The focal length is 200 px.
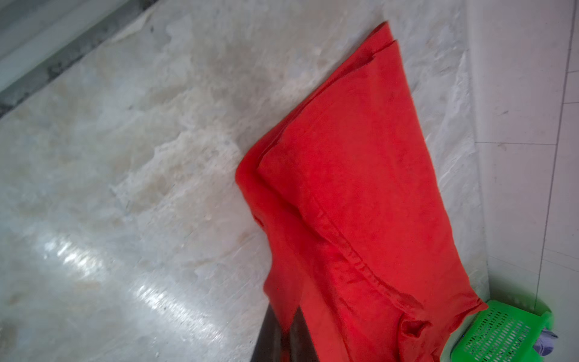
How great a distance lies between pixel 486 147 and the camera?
343 millimetres

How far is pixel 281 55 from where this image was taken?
157 mm

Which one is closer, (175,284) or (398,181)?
(175,284)

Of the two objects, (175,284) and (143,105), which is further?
(175,284)

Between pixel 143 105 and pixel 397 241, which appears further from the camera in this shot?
pixel 397 241

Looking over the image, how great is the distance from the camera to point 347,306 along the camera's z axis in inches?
10.68

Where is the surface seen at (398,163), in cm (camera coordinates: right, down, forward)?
(14.2, -3.0, 24.7)

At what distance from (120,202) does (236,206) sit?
0.256ft

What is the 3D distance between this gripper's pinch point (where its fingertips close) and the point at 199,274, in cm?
10.4

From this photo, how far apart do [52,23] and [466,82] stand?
0.408 meters

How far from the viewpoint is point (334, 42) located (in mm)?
174

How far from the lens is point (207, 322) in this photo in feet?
0.612

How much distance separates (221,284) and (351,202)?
154 millimetres

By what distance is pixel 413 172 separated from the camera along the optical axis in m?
0.264

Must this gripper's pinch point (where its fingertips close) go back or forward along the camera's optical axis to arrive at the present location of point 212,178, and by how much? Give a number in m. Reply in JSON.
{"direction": "forward", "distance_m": 0.062}

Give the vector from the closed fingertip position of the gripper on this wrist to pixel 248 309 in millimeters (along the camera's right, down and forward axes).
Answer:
(-33, 61, 109)

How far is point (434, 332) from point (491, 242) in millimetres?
235

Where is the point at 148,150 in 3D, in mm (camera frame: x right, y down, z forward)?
(-88, -25, 133)

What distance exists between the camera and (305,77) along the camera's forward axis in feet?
0.557

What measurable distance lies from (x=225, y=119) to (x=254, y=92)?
0.096ft

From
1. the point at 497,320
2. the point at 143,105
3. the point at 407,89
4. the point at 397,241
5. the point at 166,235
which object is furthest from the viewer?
the point at 497,320

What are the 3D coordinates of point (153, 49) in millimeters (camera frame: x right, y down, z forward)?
(-77, -80, 122)

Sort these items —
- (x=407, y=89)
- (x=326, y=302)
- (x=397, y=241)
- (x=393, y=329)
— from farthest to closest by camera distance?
(x=393, y=329) > (x=397, y=241) > (x=326, y=302) > (x=407, y=89)

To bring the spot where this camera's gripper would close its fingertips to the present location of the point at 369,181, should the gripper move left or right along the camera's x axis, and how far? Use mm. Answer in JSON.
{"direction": "right", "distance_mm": 101}

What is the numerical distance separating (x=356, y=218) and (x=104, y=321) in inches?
9.49

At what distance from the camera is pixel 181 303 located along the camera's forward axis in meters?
0.171

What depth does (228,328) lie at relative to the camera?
0.651ft
